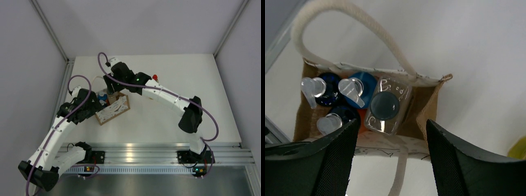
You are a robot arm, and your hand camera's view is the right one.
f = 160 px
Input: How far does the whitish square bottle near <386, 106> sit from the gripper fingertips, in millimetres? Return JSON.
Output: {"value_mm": 38}
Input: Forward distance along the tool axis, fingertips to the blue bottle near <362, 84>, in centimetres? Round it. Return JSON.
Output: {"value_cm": 8}
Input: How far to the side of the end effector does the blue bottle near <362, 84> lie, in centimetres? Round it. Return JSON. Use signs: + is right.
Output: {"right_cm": -4}
